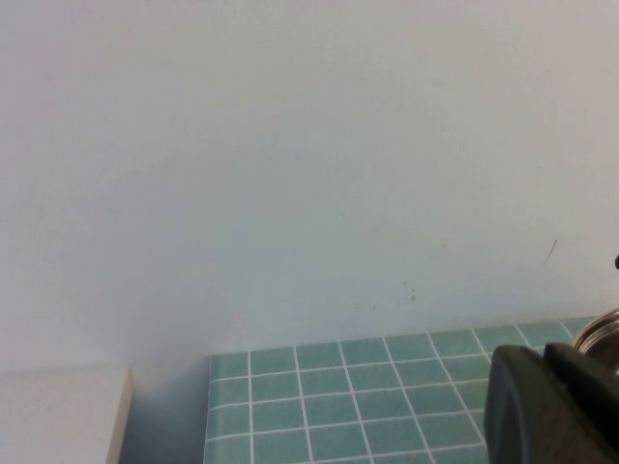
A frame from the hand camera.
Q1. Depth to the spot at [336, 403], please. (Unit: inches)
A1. That's 23.6 in.

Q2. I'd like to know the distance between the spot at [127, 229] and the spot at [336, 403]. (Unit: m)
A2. Around 0.281 m.

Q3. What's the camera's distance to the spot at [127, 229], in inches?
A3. I'd say 23.9 in.

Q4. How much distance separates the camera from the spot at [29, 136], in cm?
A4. Depth: 55.5 cm.

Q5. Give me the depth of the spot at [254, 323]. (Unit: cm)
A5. 67.6 cm.

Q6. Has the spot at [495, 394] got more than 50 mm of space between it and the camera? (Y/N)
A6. Y

